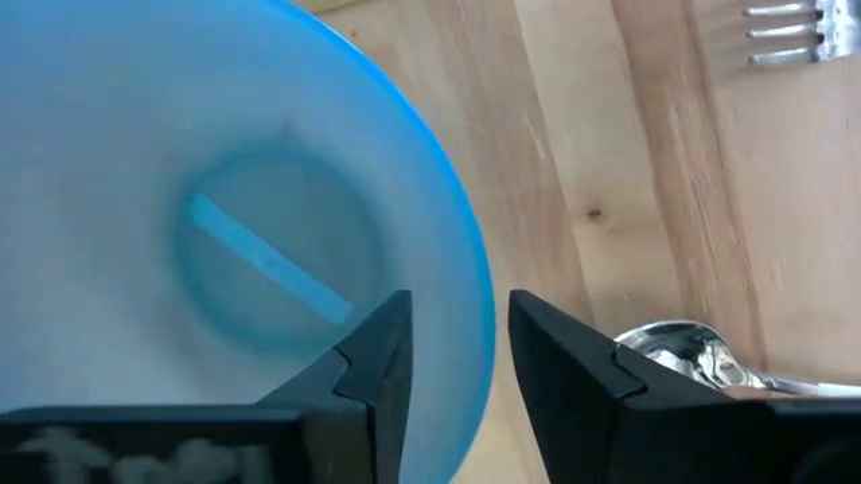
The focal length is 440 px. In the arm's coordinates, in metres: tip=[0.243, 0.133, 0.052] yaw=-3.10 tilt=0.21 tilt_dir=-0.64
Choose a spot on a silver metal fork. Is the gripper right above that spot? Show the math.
Silver metal fork: pixel (824, 32)
Spot straight below the gripper: (480, 258)
Gap right in the picture ~ 0.105 m
Gap up in the picture ~ 0.076 m
Picture right, in the arm's axes = (cos(yaw), sin(yaw)) = (cos(-3.10), sin(-3.10)) = (-0.999, -0.042)
Picture up, in the arm's axes = (-sin(yaw), cos(yaw)) = (0.042, -0.999)
Move = gap right * picture right + gap up * picture up = 0.105 * (-0.999, -0.042) + 0.076 * (0.042, -0.999) = (-0.102, -0.080) m
Goal = tip + move = (0.243, 0.133) + (-0.102, -0.080) = (0.141, 0.053) m
Distance to move = sqrt((-0.102)**2 + (-0.080)**2) = 0.130 m
Lined up (within 0.02 m)? 0.130 >= 0.02, so no
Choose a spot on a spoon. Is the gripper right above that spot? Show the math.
Spoon: pixel (680, 343)
Spot straight below the gripper: (480, 258)
Gap right in the picture ~ 0.072 m
Gap up in the picture ~ -0.030 m
Picture right, in the arm's axes = (cos(yaw), sin(yaw)) = (cos(-3.10), sin(-3.10)) = (-0.999, -0.042)
Picture up, in the arm's axes = (-sin(yaw), cos(yaw)) = (0.042, -0.999)
Move = gap right * picture right + gap up * picture up = 0.072 * (-0.999, -0.042) + (-0.030) * (0.042, -0.999) = (-0.073, 0.027) m
Goal = tip + move = (0.243, 0.133) + (-0.073, 0.027) = (0.170, 0.160) m
Distance to move = sqrt((-0.073)**2 + 0.027**2) = 0.078 m
Lined up (within 0.02 m)? 0.078 >= 0.02, so no
